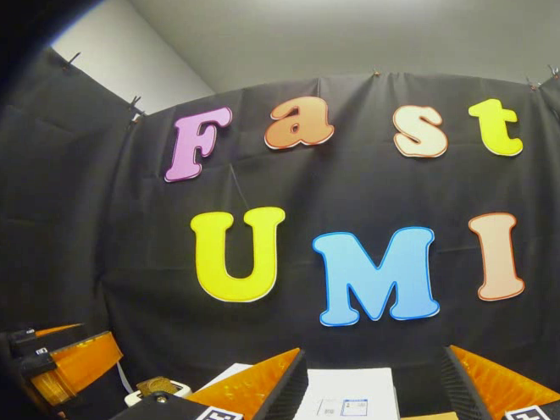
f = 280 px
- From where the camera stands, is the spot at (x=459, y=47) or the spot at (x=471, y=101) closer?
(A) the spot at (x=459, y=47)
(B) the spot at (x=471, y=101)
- (B) the spot at (x=471, y=101)
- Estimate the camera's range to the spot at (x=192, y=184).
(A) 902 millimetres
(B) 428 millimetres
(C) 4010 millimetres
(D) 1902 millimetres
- (A) 902 millimetres
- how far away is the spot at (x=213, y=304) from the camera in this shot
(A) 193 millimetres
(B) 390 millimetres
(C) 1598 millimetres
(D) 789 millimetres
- (D) 789 millimetres
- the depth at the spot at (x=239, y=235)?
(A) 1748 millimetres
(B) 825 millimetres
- (B) 825 millimetres
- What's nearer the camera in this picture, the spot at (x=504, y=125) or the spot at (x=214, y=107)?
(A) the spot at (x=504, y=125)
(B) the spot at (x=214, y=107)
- (A) the spot at (x=504, y=125)
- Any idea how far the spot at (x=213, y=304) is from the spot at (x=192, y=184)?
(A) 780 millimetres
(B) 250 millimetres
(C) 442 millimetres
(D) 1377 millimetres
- (C) 442 millimetres
